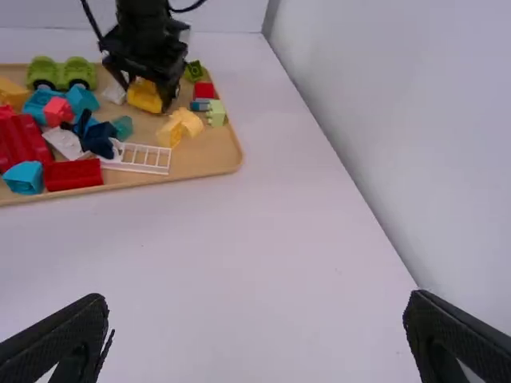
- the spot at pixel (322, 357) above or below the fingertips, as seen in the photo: below
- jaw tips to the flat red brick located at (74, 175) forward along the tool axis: 29 cm
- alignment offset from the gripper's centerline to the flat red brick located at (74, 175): 23 cm left; 7 cm down
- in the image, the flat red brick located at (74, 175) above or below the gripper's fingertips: above
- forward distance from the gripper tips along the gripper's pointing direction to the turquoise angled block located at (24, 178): 26 cm
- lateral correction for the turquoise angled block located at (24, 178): 27 cm left
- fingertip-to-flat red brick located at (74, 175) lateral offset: 23 cm left
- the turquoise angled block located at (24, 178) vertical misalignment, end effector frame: 7 cm down
